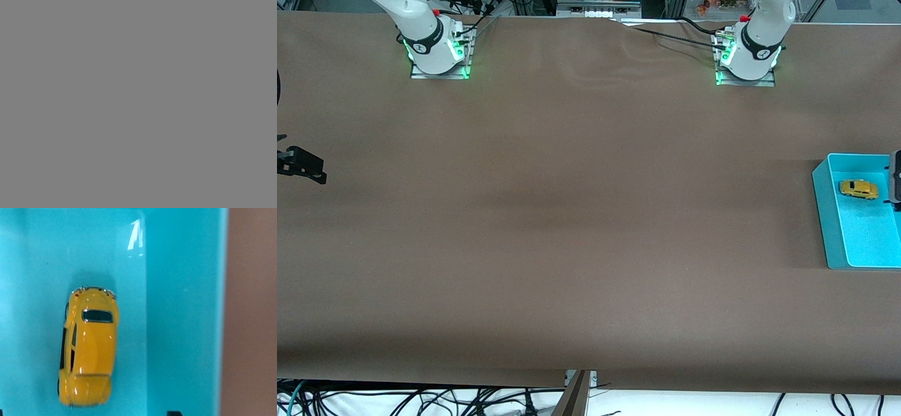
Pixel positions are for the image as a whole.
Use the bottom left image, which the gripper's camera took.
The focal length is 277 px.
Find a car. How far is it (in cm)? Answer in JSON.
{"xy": [87, 355], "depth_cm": 22.4}
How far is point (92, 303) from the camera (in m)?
0.228
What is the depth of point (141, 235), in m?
0.258
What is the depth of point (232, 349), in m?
0.312
